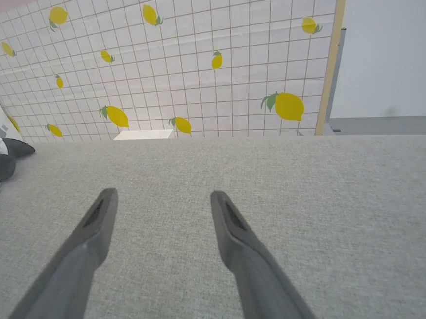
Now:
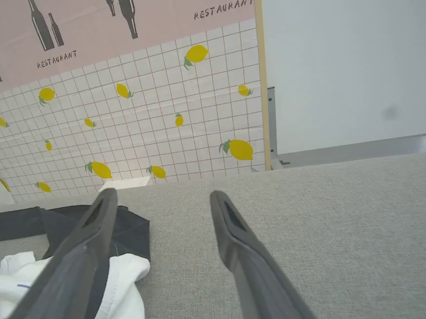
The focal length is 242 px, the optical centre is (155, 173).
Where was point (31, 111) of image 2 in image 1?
[40, 37]
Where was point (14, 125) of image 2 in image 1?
[21, 55]
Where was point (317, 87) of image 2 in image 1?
[402, 35]
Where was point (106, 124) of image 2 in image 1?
[126, 59]
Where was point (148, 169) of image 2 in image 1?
[171, 121]
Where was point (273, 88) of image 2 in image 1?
[344, 30]
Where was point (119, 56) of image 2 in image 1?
out of view
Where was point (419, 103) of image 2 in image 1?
out of view
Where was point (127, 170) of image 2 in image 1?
[146, 119]
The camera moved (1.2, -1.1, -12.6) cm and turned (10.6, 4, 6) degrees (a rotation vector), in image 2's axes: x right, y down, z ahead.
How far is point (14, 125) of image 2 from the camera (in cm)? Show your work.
Same point in image 1: (21, 55)
Lens distortion: small
Without the rotation = (21, 55) rotated by (-10.6, -4, -6) degrees = (-2, 117)
Disparity in x = -2 − 14 = -16 px
Pixels from centre = -2 − 155 = -157 px
Depth = (focal length × move right − pixels from centre × move ahead) ÷ disparity = (242 × 1.2 − (-157) × (-12.6)) ÷ (-16) = (290.4 − 1978.2) ÷ (-16) = -1687.8 ÷ (-16) = 105.5 cm
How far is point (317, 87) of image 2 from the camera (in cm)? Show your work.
Same point in image 1: (402, 35)
Lens distortion: too large to triangulate
Depth by eye ≈ 90.2 cm
